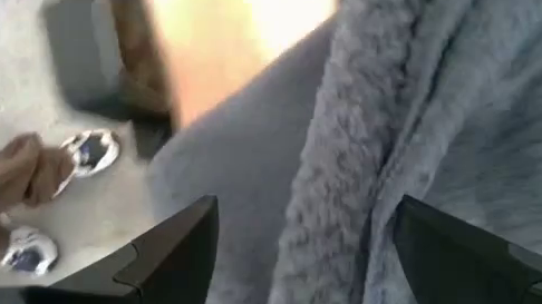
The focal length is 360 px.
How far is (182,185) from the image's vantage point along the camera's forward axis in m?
0.148

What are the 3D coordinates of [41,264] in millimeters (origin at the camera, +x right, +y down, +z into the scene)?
(-613, 302, 970)

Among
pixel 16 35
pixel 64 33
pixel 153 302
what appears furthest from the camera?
pixel 16 35

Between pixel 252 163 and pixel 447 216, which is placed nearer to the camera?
pixel 447 216

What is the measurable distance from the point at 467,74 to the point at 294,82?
0.060 meters

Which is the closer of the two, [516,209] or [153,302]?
[153,302]

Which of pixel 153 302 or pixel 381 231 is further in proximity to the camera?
pixel 381 231

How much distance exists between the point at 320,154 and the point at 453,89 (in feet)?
0.152

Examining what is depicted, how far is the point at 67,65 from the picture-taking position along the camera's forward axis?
0.135m

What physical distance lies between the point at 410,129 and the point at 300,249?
0.160 feet

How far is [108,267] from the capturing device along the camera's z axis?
0.205 feet

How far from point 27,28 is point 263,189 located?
1.248 meters

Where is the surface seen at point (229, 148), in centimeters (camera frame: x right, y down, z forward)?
(-1.7, -0.1, 14.5)

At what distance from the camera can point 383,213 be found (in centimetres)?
10.4

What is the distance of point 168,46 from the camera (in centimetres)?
17.3

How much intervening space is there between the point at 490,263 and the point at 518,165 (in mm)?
90

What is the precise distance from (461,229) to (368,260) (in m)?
0.033

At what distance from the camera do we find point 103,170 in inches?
40.15

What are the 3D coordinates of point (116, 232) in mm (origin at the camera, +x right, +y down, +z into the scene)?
(-428, 223, 1005)

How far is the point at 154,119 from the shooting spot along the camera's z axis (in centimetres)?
16.6

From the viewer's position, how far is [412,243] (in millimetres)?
92

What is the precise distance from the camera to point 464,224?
3.24 inches

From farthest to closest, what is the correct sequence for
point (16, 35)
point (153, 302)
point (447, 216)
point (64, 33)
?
point (16, 35), point (64, 33), point (447, 216), point (153, 302)
